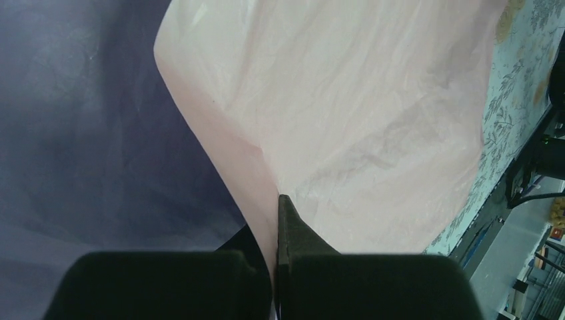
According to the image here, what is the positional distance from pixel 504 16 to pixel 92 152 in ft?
1.184

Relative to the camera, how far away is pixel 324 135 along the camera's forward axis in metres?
0.165

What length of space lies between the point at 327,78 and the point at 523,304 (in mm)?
1082

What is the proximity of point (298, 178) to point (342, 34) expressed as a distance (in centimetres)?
8.3

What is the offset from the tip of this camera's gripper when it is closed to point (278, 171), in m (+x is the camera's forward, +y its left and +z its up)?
(0.001, 0.001, 0.015)

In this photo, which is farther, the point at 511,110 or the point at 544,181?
the point at 544,181

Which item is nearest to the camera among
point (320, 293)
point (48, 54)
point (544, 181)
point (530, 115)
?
point (320, 293)

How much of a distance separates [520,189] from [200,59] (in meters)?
0.529

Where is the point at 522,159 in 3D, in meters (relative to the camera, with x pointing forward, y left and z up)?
(0.440, -0.371, 0.005)

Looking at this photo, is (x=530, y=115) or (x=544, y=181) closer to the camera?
(x=530, y=115)

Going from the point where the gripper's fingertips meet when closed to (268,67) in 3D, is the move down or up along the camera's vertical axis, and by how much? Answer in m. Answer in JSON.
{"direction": "up", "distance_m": 0.064}

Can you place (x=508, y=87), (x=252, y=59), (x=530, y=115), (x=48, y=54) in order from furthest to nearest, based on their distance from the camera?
(x=530, y=115) → (x=508, y=87) → (x=252, y=59) → (x=48, y=54)

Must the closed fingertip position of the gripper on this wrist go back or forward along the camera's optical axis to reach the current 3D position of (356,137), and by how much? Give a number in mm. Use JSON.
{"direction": "forward", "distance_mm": 33}

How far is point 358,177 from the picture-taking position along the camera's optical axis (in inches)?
7.57

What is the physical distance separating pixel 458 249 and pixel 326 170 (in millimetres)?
312

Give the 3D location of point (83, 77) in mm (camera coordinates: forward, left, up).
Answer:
(92, 65, 28)

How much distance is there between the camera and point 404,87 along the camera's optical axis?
20.5 centimetres

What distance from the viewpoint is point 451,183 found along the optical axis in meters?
0.299

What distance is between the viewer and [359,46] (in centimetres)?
16.7

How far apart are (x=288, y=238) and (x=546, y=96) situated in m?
0.569

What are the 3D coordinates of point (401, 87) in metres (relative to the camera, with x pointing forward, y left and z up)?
(0.203, -0.083, 0.054)

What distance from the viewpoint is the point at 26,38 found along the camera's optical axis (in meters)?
0.082

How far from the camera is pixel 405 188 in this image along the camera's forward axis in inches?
9.33

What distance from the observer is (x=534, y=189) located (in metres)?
0.502

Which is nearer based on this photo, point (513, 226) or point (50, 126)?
point (50, 126)

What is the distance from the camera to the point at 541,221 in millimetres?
732

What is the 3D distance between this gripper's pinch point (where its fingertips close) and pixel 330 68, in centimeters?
7.7
